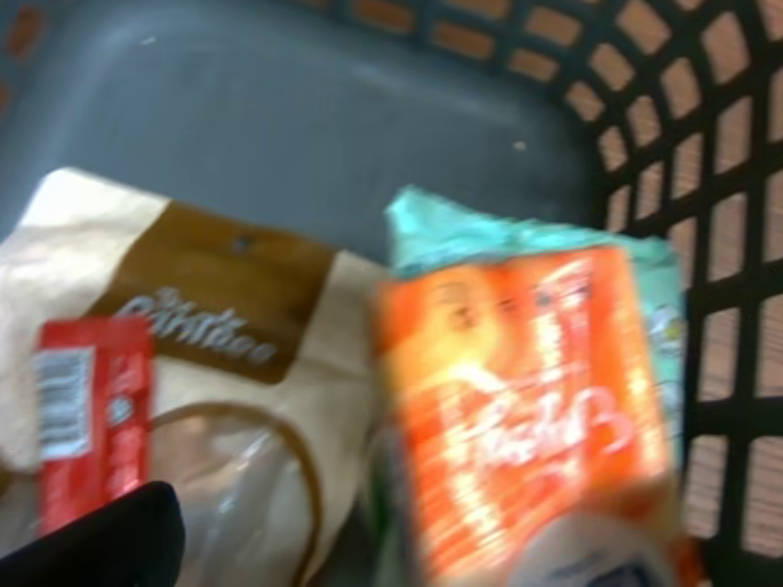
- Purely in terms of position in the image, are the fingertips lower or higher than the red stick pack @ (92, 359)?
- lower
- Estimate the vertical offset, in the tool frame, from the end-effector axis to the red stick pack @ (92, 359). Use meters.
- down: 0.02 m
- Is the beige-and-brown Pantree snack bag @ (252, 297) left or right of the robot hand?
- left
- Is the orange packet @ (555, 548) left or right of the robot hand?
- right
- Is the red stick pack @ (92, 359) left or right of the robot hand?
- left
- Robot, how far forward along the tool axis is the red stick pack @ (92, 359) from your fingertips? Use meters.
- 0.08 m
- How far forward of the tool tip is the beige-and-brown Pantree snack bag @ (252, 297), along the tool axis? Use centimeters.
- 12 cm
